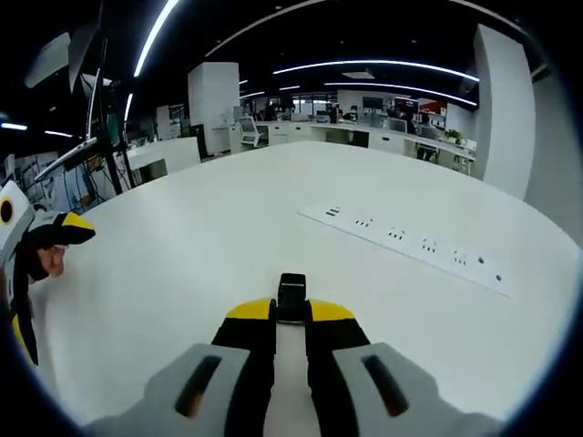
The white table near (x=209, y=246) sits 0.197 m from the camera.
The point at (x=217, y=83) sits 3.447 m from the camera.
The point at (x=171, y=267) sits 0.166 m from the camera.
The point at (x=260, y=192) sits 0.318 m from the camera.
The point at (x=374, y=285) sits 0.143 m from the camera.
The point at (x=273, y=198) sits 0.294 m from the camera.
